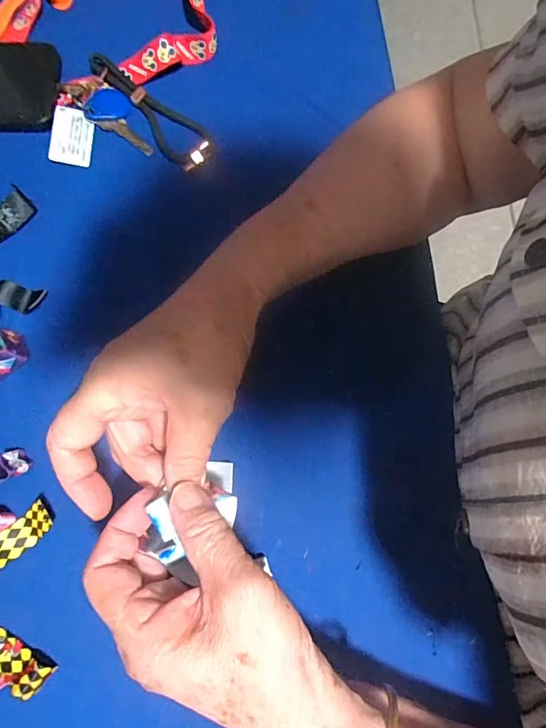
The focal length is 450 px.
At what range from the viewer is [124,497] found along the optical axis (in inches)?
10.03

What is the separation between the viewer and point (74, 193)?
35.7 cm

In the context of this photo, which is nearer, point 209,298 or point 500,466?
point 500,466

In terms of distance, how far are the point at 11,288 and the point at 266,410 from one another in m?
0.208

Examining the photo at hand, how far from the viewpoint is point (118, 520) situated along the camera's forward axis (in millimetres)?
232

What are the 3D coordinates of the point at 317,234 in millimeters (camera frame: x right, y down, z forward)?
(26, -76, 265)

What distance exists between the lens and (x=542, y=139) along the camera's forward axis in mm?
233

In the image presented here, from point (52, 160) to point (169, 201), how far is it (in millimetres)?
95

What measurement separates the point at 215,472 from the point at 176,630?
121 millimetres

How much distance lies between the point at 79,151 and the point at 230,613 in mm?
353

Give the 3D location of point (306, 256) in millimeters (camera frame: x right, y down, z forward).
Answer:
(20, -65, 269)

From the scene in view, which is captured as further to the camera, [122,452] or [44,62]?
[44,62]

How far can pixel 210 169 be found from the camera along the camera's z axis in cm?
36.5

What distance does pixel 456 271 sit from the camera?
1.178 m

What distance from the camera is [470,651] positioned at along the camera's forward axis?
295 millimetres

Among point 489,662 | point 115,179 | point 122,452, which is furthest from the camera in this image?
point 115,179

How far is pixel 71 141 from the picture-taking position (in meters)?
0.362

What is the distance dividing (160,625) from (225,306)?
15.0 cm

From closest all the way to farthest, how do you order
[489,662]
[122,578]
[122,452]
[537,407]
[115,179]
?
[537,407] < [122,578] < [122,452] < [489,662] < [115,179]

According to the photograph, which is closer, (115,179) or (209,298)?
(209,298)

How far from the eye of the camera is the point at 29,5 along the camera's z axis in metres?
0.386

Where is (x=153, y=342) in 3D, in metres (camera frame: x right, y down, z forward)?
(-0.060, -0.011, 0.224)

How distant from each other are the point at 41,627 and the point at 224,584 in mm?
171
